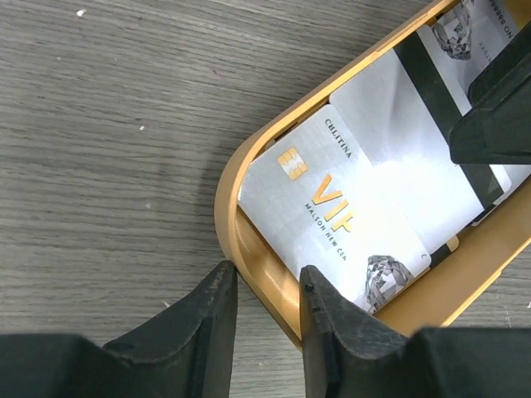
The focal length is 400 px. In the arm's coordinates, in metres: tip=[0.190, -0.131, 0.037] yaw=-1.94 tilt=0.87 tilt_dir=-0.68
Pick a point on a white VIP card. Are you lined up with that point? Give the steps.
White VIP card: at (316, 202)
Going straight down, the gripper lands at: (262, 271)
Error right in the image: about 0.023 m
Error up in the image: about 0.027 m
Image right, in the arm's axes = (cos(yaw), sin(yaw)) = (cos(-1.94), sin(-1.94)) = (-0.361, -0.933)
Image up, in the arm's axes = (-sin(yaw), cos(yaw)) = (0.933, -0.361)
Move = error right * image right + error up * image up = 0.023 * (-0.361, -0.933) + 0.027 * (0.933, -0.361) = (0.017, -0.031) m
New position = tip + move = (0.190, -0.131) + (0.017, -0.031) = (0.207, -0.162) m
Distance to move = sqrt(0.017^2 + (-0.031)^2) = 0.035 m
Lined up (within 0.02 m)? 0.035 >= 0.02, so no
